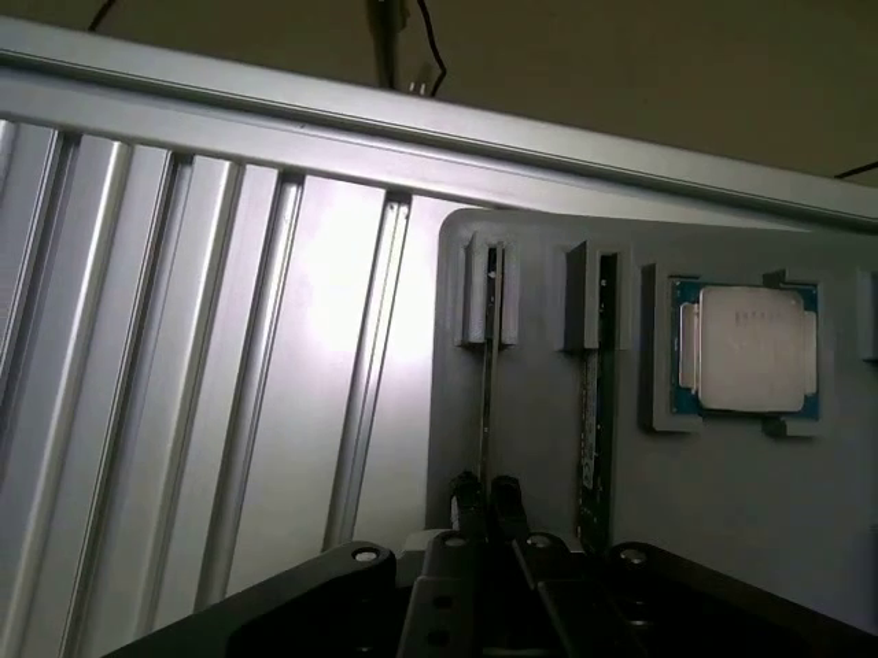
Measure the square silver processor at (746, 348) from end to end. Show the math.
Physical size ≈ 5.0 cm
Edges: (679, 348), (815, 348)
Size in the image = 815 - 679 = 136 px
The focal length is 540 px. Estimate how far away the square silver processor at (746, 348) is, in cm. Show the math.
Distance = focal length * physical size / size in the image = 540 * 5.0 / 136 = 19.9 cm
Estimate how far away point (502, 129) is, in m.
0.21
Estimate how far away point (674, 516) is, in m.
0.19
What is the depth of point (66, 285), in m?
0.19
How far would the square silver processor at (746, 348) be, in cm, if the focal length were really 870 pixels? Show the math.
Distance = focal length * physical size / size in the image = 870 * 5.0 / 136 = 32.0 cm
